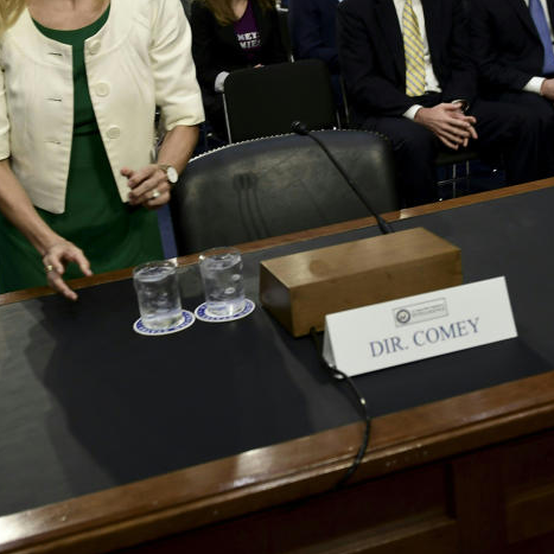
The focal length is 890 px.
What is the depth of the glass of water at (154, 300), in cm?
143.8
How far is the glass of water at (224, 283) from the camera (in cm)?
146.9
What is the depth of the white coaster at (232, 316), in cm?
144.2
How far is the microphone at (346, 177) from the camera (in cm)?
163.1
